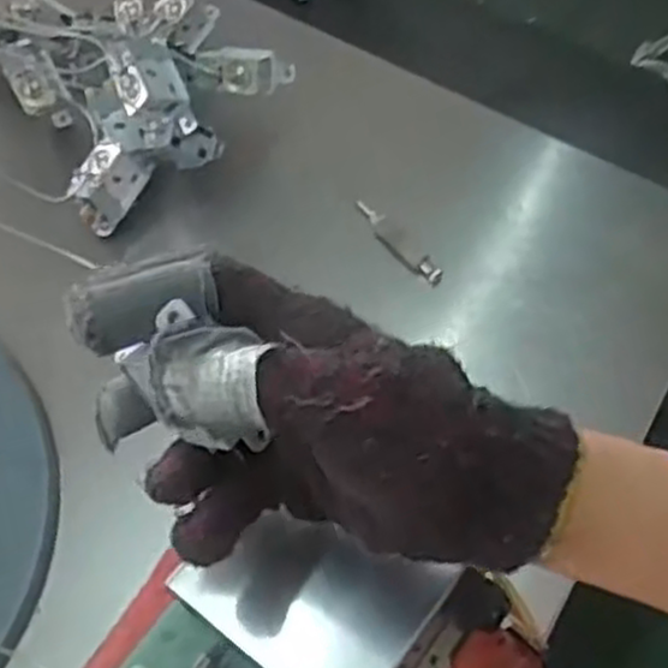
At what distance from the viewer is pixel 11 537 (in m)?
0.511

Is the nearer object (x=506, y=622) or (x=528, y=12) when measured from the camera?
(x=506, y=622)

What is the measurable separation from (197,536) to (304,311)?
0.089m

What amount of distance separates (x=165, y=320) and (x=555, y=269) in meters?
0.393

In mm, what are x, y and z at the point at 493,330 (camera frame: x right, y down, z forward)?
(114, -2, 629)

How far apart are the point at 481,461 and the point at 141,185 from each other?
398 millimetres

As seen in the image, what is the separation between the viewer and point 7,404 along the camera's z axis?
1.794 ft

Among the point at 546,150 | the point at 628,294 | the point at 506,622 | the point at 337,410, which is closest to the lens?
the point at 337,410

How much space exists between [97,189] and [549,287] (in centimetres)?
31.5

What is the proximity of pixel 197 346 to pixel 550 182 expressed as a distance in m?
0.420

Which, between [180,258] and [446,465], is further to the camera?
[180,258]

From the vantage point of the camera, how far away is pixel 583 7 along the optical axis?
1.049m

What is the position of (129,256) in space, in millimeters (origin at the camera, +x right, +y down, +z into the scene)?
(-147, -56, 639)

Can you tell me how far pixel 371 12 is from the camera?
1.064 meters

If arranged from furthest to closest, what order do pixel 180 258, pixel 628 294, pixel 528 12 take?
pixel 528 12 > pixel 628 294 > pixel 180 258

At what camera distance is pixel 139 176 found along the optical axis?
0.602 metres

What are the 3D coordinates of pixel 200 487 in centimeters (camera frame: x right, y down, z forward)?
(-4.9, 5.6, 32.4)

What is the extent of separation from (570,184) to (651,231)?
2.73 inches

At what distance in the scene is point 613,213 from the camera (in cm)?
61.2

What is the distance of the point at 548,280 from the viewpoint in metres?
0.623

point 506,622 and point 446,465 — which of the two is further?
point 506,622

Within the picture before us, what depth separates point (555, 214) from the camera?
2.085ft

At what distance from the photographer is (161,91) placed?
55.2 centimetres
